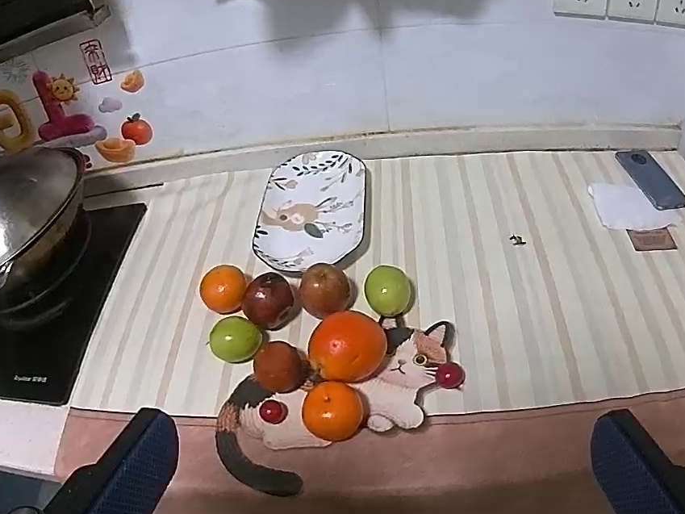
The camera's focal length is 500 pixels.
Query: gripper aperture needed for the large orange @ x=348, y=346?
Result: 0.081 metres
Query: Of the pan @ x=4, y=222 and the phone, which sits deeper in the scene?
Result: the phone
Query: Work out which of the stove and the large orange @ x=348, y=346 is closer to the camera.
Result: the large orange
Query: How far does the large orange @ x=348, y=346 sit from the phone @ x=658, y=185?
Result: 0.584 metres
